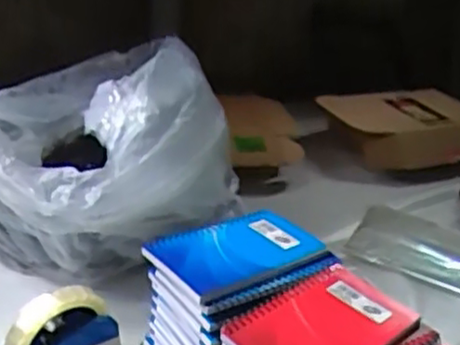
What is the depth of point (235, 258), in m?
0.544
